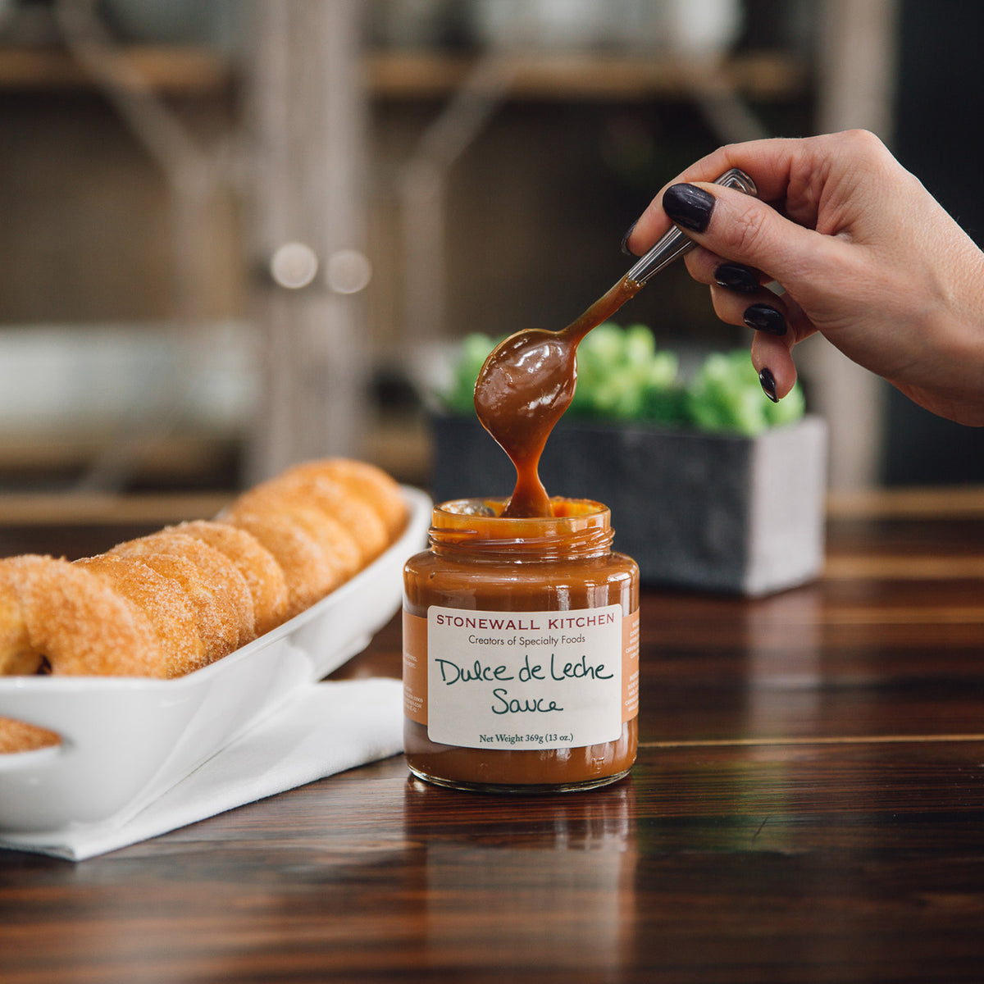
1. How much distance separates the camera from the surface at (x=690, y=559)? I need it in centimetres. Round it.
88 centimetres
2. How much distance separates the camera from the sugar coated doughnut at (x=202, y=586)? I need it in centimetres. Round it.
62 centimetres
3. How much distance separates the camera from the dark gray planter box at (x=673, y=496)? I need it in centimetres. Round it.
87 centimetres
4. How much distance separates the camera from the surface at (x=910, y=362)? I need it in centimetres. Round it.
64 centimetres
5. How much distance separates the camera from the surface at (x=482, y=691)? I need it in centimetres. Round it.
57 centimetres
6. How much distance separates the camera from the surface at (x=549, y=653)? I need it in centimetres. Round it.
57 centimetres
